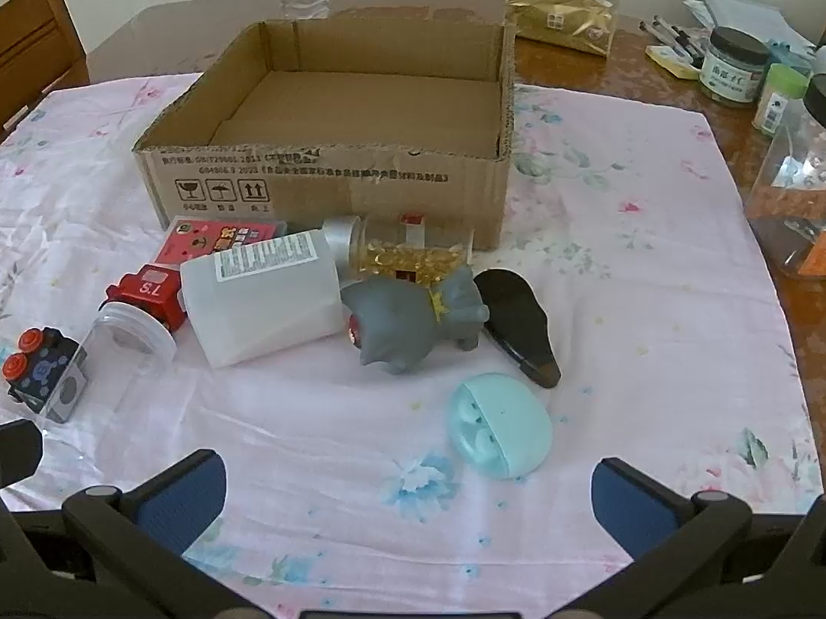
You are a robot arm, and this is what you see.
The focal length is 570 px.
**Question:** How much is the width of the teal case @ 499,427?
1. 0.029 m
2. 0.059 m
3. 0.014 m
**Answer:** 2. 0.059 m

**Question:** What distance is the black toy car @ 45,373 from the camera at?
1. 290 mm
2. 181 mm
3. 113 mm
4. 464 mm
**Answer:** 1. 290 mm

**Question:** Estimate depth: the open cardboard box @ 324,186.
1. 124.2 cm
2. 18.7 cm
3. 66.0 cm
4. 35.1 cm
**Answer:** 4. 35.1 cm

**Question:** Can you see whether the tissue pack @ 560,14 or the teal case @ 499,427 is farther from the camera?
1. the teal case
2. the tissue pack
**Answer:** 2. the tissue pack

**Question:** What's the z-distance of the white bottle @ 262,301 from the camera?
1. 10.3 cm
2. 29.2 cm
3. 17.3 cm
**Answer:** 2. 29.2 cm

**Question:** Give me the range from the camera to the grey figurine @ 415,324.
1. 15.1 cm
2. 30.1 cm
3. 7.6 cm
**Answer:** 2. 30.1 cm

